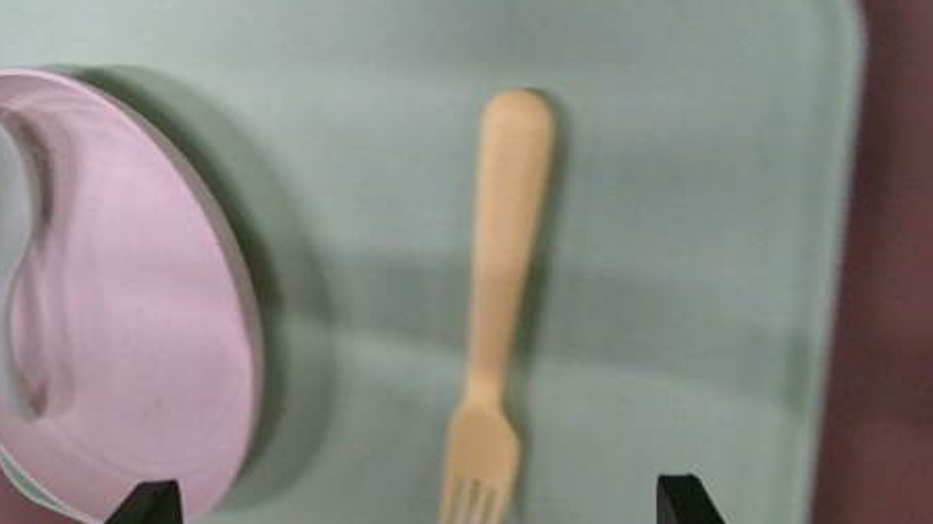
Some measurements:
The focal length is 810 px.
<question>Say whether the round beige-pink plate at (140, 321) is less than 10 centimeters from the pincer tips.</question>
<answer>no</answer>
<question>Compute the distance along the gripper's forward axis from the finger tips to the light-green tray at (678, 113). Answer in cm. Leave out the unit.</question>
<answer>6.4</answer>
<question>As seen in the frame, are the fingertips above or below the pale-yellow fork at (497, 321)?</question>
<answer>below</answer>
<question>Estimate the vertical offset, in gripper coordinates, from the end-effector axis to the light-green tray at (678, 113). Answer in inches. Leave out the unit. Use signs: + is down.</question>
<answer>-3.0</answer>
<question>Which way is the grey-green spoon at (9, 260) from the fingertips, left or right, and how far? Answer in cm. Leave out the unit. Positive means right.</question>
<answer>-18.4</answer>
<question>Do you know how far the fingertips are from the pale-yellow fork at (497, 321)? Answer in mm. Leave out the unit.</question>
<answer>97</answer>
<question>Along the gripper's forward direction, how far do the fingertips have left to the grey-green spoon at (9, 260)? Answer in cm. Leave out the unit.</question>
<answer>17.8</answer>
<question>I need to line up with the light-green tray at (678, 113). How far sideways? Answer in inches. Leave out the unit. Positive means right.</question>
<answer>2.6</answer>
